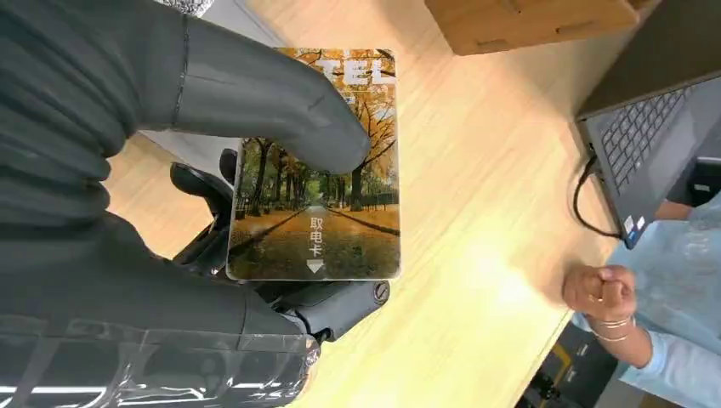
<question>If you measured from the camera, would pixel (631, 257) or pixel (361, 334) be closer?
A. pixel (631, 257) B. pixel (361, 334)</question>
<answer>B</answer>
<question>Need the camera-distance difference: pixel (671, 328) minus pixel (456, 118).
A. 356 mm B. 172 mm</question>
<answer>A</answer>
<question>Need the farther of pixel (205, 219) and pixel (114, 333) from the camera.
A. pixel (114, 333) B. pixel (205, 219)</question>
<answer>B</answer>
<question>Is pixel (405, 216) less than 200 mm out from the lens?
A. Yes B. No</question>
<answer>B</answer>
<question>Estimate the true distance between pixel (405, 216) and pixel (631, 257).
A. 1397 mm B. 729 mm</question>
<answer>B</answer>
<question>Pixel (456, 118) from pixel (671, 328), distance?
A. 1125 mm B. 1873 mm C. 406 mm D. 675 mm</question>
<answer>D</answer>
